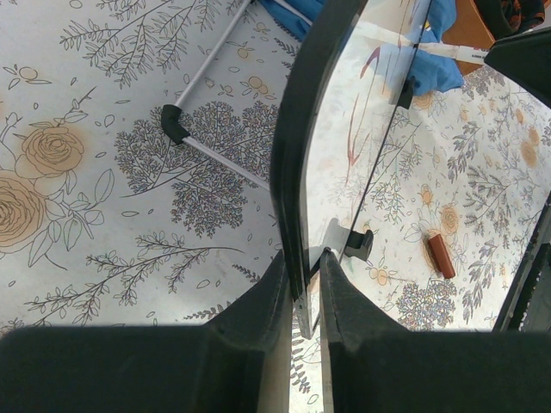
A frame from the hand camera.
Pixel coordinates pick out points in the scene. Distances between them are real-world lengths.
Any idea how far pixel (102, 323) is from pixel (303, 130)? distance from pixel (102, 323) to pixel (303, 130) is roughly 0.176m
Any idea how far pixel (382, 159) is from pixel (315, 385)? distance from pixel (382, 159) to pixel (315, 385) is roughly 0.197m
Any idea how far pixel (366, 213) is from pixel (83, 203)? distance from pixel (366, 213) to pixel (83, 203) is roughly 0.203m
Tell me the depth offset from pixel (303, 130) to pixel (163, 226). With pixel (303, 130) set to zero depth, pixel (163, 226) sits at 0.153m.
Tell me if pixel (102, 323) is beyond 0.13m from the camera. Yep
what is distance of pixel (83, 203) to the camera From the lens, pixel (83, 203) is about 0.211m away.
Along the viewing direction, how far away is pixel (366, 213)? In camera coordinates, pixel (366, 213) has a depth of 0.305m.
Please tell me the depth of pixel (382, 159) as seen from the camera. By my estimate, pixel (382, 159) is 0.330m from the camera.
